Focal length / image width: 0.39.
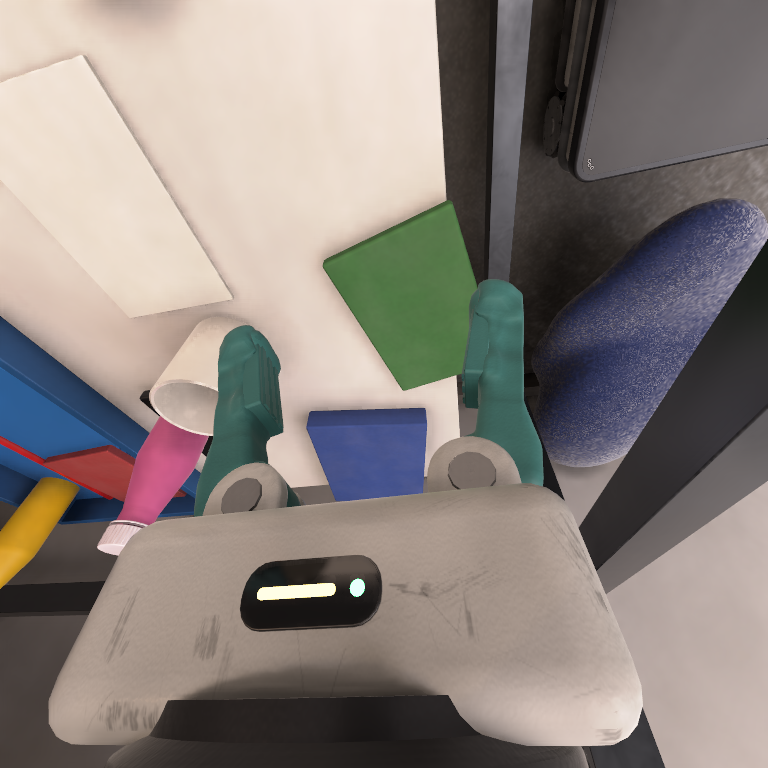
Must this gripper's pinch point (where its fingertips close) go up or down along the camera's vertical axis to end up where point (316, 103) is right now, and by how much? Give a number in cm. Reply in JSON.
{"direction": "up", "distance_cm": 15.0}

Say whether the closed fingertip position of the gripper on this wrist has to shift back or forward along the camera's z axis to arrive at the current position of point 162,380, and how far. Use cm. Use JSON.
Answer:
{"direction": "forward", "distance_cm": 13.4}

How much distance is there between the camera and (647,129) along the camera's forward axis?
597 millimetres

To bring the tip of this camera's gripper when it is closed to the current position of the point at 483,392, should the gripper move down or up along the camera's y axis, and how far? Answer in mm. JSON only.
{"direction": "down", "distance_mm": 23}

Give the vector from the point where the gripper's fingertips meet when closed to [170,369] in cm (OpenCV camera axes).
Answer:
(-16.7, 0.9, 14.2)

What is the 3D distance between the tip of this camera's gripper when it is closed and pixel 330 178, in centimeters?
16.5

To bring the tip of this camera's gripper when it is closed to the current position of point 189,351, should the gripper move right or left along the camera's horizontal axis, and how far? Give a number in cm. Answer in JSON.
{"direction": "left", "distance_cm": 15.8}

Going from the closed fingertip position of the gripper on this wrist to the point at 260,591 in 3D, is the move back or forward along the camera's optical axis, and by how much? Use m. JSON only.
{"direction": "back", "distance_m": 0.078}

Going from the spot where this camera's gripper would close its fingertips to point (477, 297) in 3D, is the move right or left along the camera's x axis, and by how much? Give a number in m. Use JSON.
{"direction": "right", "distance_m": 0.036}

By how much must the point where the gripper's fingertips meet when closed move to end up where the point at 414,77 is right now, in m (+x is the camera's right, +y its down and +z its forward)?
(0.024, -0.157, 0.068)

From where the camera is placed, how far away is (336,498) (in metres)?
0.55

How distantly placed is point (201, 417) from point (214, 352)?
2.98 inches

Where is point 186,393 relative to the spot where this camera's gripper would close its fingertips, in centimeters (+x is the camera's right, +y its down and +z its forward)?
(-18.3, 3.0, 19.1)

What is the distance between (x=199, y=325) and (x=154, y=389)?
0.08 metres

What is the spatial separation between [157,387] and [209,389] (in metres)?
0.08

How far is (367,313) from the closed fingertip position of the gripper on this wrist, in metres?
0.18

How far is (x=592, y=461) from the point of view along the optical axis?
1.03 metres

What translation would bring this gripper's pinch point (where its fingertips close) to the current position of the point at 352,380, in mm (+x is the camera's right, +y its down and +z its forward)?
(-30, 17, 257)

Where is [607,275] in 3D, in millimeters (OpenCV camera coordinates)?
(519, -252, 755)

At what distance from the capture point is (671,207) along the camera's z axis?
0.92m
